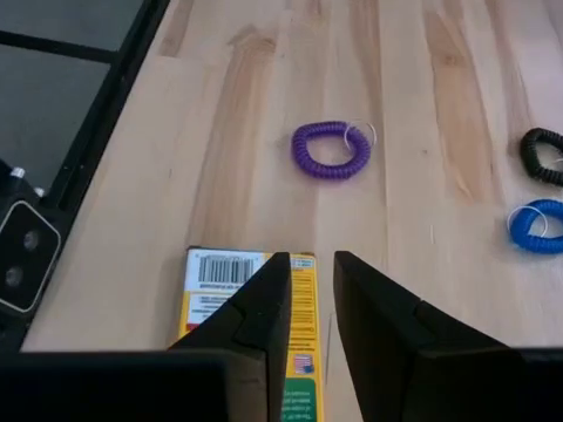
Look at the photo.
What's the depth of the surface at (401, 274) in this frame in inches?
9.0
The surface at (48, 20) is it farther from camera than the surface at (102, 249)?
yes
What depth does the camera see the surface at (269, 313) at in inches?
2.7
How far away from the viewer does the surface at (309, 143) sit in inches?
10.6
what is distance of the surface at (278, 224) to the camera
I need it in inches.
9.3
If I'm looking through this camera, how far away is the surface at (398, 196) in inches?
10.1
